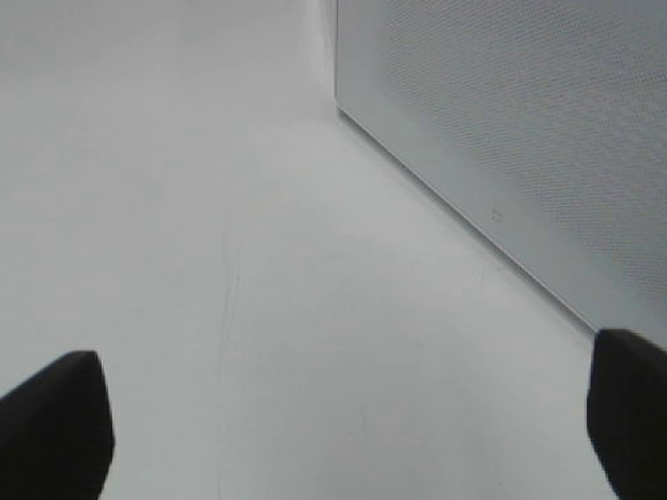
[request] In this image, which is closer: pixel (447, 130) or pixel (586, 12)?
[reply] pixel (586, 12)
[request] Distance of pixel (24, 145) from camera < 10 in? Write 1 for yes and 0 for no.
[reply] 0
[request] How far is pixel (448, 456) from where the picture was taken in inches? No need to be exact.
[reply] 14 in
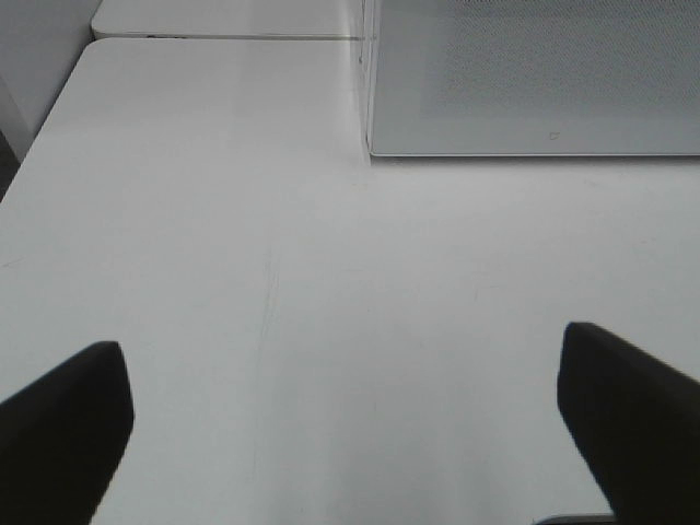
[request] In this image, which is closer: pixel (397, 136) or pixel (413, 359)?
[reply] pixel (413, 359)
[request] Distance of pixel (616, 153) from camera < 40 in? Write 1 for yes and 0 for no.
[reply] 1
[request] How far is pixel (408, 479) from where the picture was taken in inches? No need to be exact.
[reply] 14 in
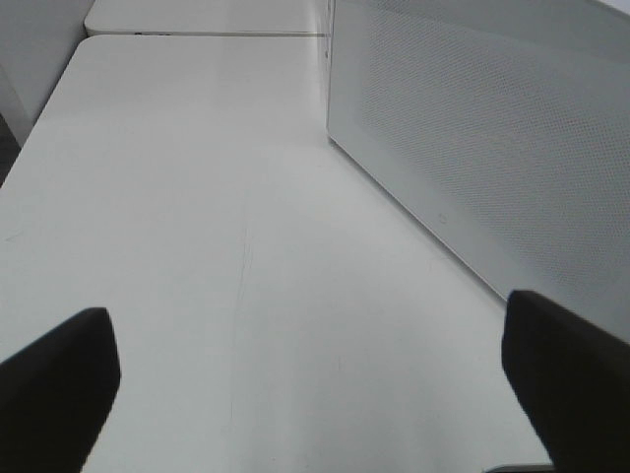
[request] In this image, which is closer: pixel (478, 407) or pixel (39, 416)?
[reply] pixel (39, 416)
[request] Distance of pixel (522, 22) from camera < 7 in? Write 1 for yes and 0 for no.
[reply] 0
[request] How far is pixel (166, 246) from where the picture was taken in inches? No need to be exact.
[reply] 18 in
